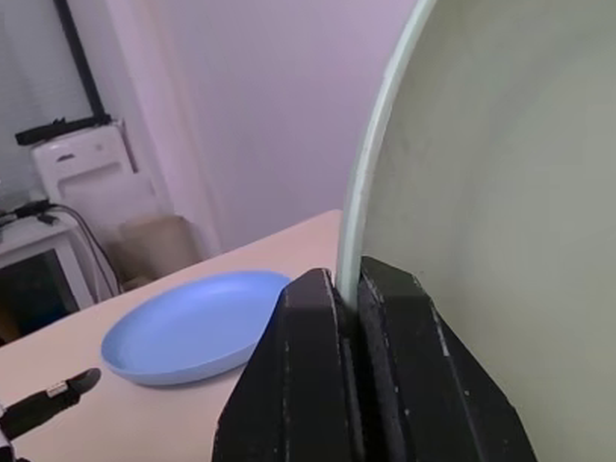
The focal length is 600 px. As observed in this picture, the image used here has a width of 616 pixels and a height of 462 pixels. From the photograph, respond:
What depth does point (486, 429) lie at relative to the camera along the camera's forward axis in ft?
0.21

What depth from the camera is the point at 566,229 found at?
124mm

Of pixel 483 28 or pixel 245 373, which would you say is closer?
pixel 245 373

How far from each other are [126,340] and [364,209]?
55.8 cm

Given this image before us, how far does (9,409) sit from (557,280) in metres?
0.21

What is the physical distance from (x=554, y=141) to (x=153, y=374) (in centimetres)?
42.8

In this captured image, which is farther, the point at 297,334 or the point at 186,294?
the point at 186,294

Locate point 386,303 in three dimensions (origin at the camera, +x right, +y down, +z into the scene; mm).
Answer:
(10, 9, 76)

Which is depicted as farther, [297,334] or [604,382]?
[604,382]

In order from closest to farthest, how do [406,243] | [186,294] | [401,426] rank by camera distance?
[401,426] → [406,243] → [186,294]

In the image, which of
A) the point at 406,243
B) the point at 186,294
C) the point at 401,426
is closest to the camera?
the point at 401,426

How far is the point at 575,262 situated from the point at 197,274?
0.65 m

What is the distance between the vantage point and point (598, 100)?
12.7cm

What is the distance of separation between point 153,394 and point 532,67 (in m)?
0.45

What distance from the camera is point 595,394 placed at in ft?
0.43

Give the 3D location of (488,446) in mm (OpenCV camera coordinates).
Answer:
(19, 22, 62)

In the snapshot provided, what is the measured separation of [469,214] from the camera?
0.374 ft

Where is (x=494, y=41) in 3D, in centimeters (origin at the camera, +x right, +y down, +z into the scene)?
(3.3, -3.4, 11.0)

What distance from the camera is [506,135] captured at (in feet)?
0.39

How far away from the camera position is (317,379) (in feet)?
0.22

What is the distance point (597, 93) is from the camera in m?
0.13

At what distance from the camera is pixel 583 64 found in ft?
0.41
